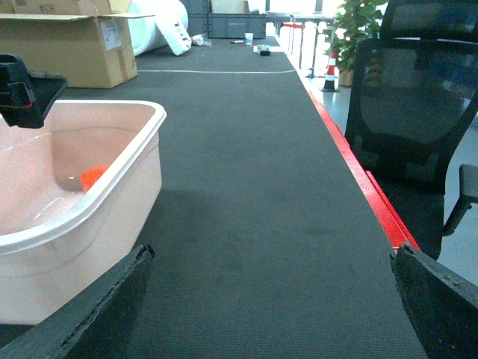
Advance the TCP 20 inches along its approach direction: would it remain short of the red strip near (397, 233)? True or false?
False
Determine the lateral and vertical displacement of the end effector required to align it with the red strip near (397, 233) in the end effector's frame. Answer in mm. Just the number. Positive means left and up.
(-211, -208)
